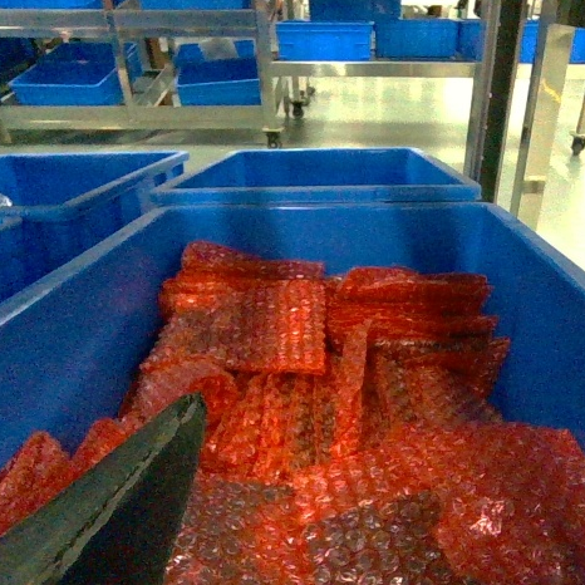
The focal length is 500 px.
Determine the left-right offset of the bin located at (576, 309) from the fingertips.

right by 12.1 centimeters

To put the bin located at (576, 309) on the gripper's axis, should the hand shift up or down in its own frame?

down

